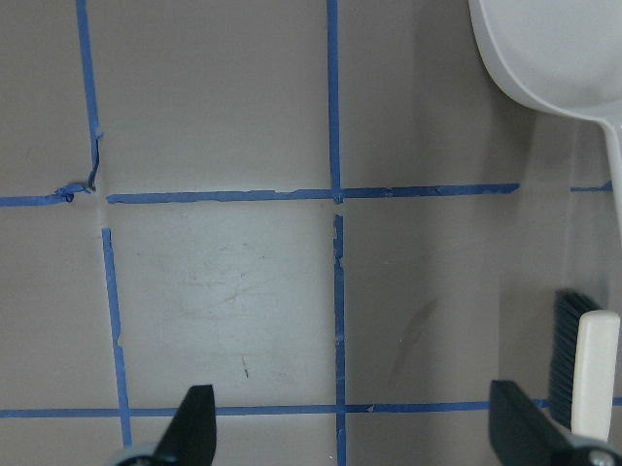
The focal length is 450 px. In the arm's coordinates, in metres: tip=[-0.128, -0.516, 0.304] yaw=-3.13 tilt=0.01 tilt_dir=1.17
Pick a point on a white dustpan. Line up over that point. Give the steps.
White dustpan: at (551, 52)
Where the gripper would land: (328, 253)
Gap right in the image ≈ 0.218 m
Gap up in the image ≈ 0.192 m
Image right, in the arm's axes = (cos(yaw), sin(yaw)) = (cos(-3.13), sin(-3.13)) = (-1.000, -0.012)
Image up, in the arm's axes = (-sin(yaw), cos(yaw)) = (0.012, -1.000)
Move = gap right × image right + gap up × image up = 0.218 × (-1.000, -0.012) + 0.192 × (0.012, -1.000) = (-0.216, -0.195) m
Goal = tip + move = (-0.128, -0.516) + (-0.216, -0.195) = (-0.344, -0.711) m
Length of the move = √((-0.216)² + (-0.195)²) = 0.291 m
Lined up to begin with (within 0.02 m)? 0.291 ≥ 0.02, so no
